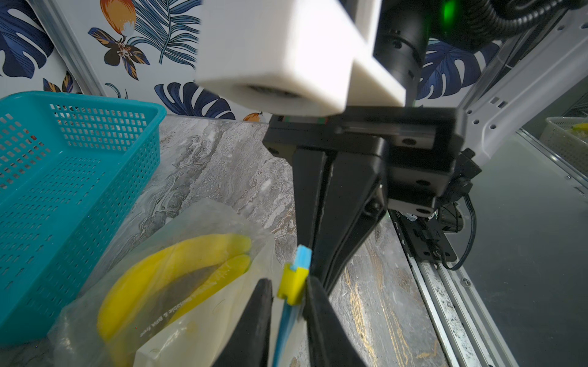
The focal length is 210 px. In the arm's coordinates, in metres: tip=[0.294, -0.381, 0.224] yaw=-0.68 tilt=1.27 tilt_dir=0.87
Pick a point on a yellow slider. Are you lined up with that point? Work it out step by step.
Yellow slider: at (291, 283)
Going straight down, the gripper lands at: (290, 289)
Error right in the picture ≈ 0.000 m
Error up in the picture ≈ 0.000 m
Picture right, in the arm's axes = (cos(yaw), sin(yaw)) = (cos(-0.68), sin(-0.68)) = (0.778, -0.629)
Picture up, in the arm's axes = (-sin(yaw), cos(yaw)) = (0.629, 0.778)
Move = error right × picture right + error up × picture up = 0.000 × (0.778, -0.629) + 0.000 × (0.629, 0.778) = (0.000, 0.000) m
New position = tip + move = (0.294, -0.381) + (0.000, 0.000) = (0.294, -0.381) m
Length of the move = √(0.000² + 0.000²) = 0.000 m
Lined up (within 0.02 m)? 0.000 < 0.02, so yes
